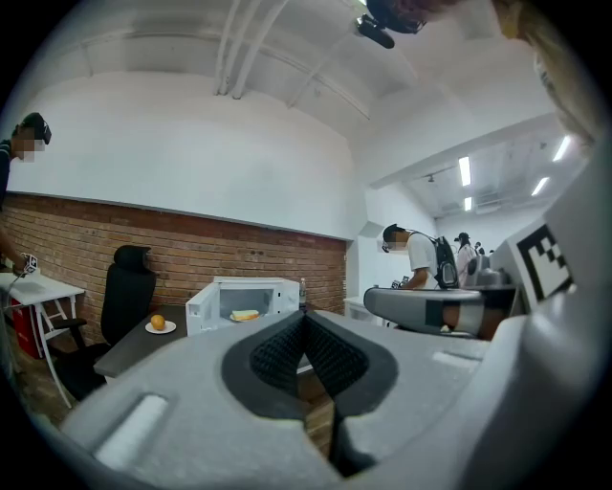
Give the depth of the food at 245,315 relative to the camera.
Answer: About 0.67 m from the camera.
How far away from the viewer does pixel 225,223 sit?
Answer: About 1.09 m from the camera.
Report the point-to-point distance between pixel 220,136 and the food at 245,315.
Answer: approx 1.42 m
